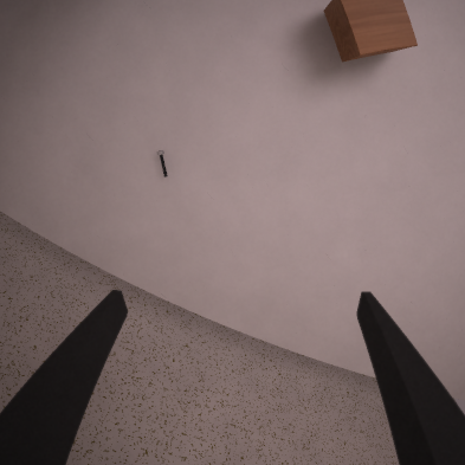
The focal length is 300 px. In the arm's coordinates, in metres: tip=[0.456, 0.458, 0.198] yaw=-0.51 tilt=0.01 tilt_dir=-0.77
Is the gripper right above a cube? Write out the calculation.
Cube: at (369, 23)
Spot straight below the gripper: (251, 168)
Gap right in the picture ~ 0.096 m
Gap up in the picture ~ 0.141 m
Picture right, in the arm's axes = (cos(yaw), sin(yaw)) = (cos(-0.51), sin(-0.51)) = (0.873, -0.488)
Picture up, in the arm's axes = (-sin(yaw), cos(yaw)) = (0.488, 0.873)
Move = gap right * picture right + gap up * picture up = 0.096 * (0.873, -0.488) + 0.141 * (0.488, 0.873) = (0.153, 0.076) m
Goal = tip + move = (0.456, 0.458) + (0.153, 0.076) = (0.609, 0.534) m
Distance to move = sqrt(0.153**2 + 0.076**2) = 0.171 m
Lined up (within 0.02 m)? 0.171 >= 0.02, so no
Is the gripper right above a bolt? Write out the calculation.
Bolt: at (162, 162)
Spot straight below the gripper: (251, 168)
Gap right in the picture ~ -0.091 m
Gap up in the picture ~ 0.012 m
Picture right, in the arm's axes = (cos(yaw), sin(yaw)) = (cos(-0.51), sin(-0.51)) = (0.873, -0.488)
Picture up, in the arm's axes = (-sin(yaw), cos(yaw)) = (0.488, 0.873)
Move = gap right * picture right + gap up * picture up = -0.091 * (0.873, -0.488) + 0.012 * (0.488, 0.873) = (-0.074, 0.055) m
Goal = tip + move = (0.456, 0.458) + (-0.074, 0.055) = (0.382, 0.513) m
Distance to move = sqrt((-0.074)**2 + 0.055**2) = 0.092 m
Lined up (within 0.02 m)? 0.092 >= 0.02, so no
